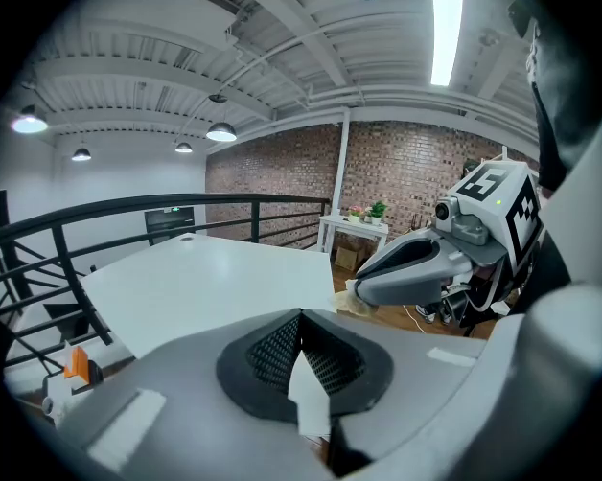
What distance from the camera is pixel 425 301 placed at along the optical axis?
3.51 inches

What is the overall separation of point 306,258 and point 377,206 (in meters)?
1.32

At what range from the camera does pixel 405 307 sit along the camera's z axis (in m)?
1.36

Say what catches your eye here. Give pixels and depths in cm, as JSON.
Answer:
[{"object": "tissue", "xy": [351, 302], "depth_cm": 13.4}]

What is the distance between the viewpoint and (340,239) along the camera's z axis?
8.152ft

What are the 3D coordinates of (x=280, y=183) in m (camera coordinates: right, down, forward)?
(-0.451, -1.249, 3.030)

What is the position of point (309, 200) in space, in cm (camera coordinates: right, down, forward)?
(11.2, -55.1, 195.9)

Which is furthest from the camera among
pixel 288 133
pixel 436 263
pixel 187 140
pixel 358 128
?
pixel 187 140

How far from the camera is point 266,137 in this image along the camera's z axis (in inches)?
117.78

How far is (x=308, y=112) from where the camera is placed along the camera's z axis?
86.33 inches

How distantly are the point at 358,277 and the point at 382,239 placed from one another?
151.8cm

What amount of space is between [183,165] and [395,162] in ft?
20.06

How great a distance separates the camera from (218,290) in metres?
0.34

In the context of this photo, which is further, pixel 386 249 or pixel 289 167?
pixel 289 167

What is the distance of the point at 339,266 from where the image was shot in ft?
6.99

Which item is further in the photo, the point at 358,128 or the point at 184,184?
the point at 184,184

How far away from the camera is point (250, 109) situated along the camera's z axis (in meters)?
2.25

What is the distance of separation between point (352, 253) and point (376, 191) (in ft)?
3.41
